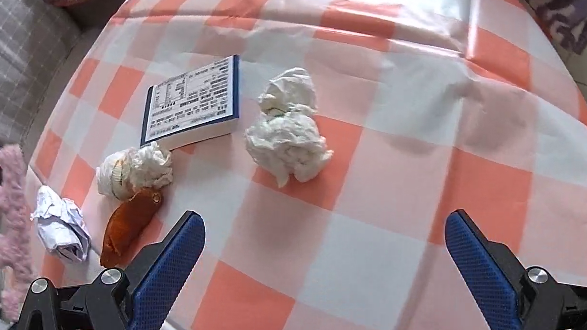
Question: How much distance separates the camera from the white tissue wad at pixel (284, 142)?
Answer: 158 millimeters

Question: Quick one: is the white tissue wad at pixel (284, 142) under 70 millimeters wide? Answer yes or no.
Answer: yes

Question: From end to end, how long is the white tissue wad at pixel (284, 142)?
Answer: 60 millimeters

